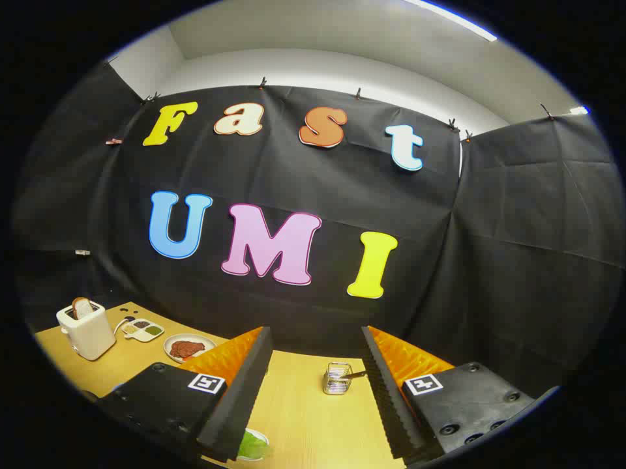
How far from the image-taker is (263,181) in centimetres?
78.3

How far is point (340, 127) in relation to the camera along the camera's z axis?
0.799 metres

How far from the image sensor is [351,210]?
789 millimetres

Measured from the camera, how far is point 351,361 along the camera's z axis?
0.683 metres

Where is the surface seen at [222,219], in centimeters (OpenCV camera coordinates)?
(-35.0, -7.0, 77.5)

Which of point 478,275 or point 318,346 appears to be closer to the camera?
point 478,275

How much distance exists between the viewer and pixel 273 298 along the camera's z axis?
77.9 centimetres

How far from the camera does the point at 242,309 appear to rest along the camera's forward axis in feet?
2.551

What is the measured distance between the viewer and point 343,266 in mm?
787

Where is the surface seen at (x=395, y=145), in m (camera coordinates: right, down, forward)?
(0.348, -0.445, 0.799)

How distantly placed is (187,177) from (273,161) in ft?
1.265

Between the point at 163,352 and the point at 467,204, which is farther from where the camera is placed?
the point at 467,204

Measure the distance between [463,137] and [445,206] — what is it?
1.711 ft

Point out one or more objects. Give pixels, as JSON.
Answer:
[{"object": "table", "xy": [304, 417]}]

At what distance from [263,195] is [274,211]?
3.35 inches

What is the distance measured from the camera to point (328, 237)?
2.580 feet

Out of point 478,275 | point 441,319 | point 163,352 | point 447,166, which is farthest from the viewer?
point 447,166

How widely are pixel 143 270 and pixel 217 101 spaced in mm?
1007
